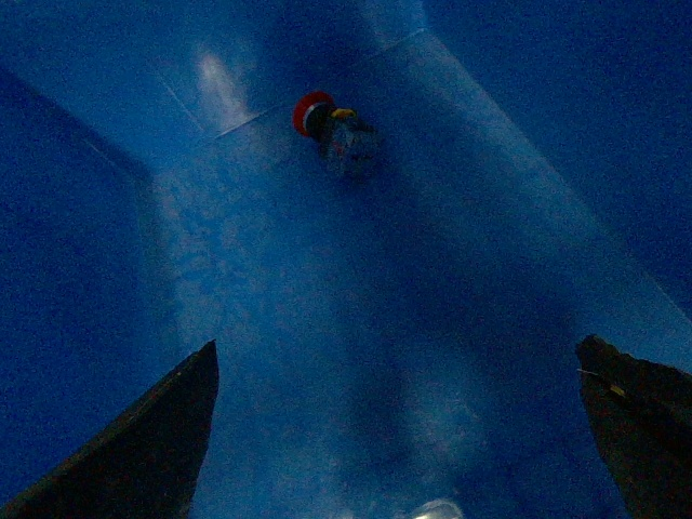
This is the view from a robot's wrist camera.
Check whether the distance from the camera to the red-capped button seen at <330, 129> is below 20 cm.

Nope.

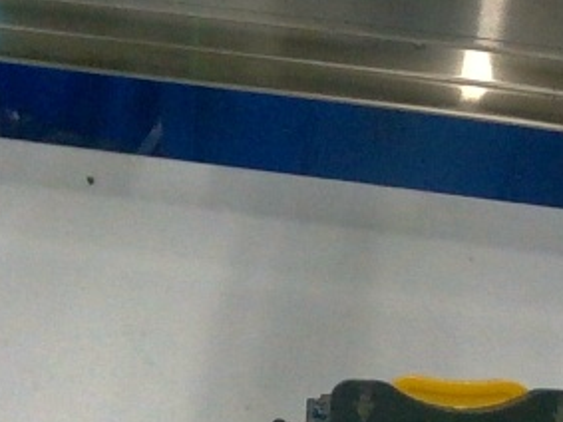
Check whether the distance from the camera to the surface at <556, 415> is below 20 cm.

Yep.

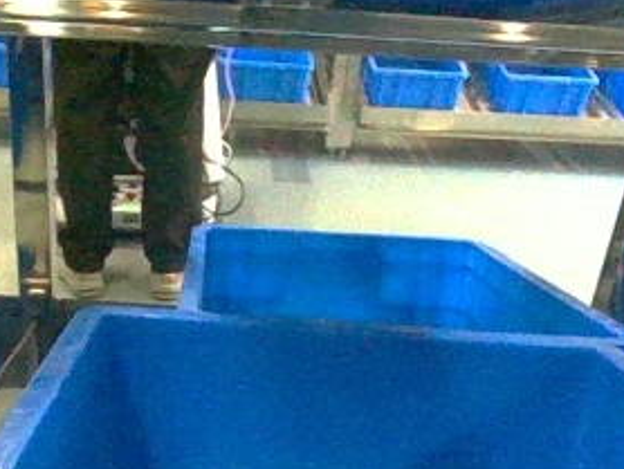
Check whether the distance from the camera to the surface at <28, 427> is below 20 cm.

Nope.

